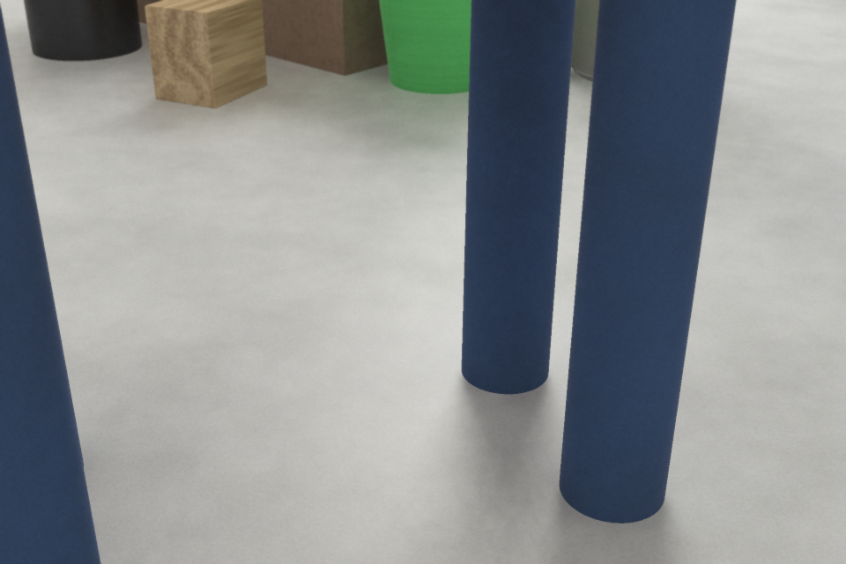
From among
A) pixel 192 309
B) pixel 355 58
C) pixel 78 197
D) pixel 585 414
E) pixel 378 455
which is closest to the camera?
pixel 585 414

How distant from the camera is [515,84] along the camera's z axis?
26.6 cm

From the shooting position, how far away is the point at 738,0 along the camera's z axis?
0.851m

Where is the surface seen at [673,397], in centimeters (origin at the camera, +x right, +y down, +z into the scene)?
(6.1, 2.8, 24.5)

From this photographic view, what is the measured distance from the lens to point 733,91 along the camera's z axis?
60.8 cm

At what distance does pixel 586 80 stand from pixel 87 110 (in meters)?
0.298

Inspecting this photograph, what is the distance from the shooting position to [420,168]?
486mm

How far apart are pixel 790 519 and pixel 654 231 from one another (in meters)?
0.093

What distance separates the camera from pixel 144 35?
28.56 inches

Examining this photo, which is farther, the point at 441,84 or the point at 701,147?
the point at 441,84

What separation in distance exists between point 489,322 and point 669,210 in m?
0.093

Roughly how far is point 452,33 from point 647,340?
0.380 metres

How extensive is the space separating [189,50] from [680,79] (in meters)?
0.409

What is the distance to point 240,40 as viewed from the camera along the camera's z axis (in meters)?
0.578

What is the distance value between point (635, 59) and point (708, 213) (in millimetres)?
247

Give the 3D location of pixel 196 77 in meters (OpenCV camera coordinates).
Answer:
(-0.128, -0.115, 0.566)

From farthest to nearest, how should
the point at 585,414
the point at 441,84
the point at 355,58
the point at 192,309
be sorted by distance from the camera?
the point at 355,58 > the point at 441,84 > the point at 192,309 > the point at 585,414

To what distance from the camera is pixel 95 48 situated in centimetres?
66.0

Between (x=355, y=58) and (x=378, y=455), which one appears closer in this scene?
(x=378, y=455)

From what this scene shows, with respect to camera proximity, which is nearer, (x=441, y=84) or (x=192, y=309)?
(x=192, y=309)

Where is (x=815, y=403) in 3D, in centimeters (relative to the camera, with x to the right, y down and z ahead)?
(12.0, 3.7, 30.7)

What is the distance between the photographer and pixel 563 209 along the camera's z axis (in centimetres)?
44.2

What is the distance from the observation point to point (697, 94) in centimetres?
20.7
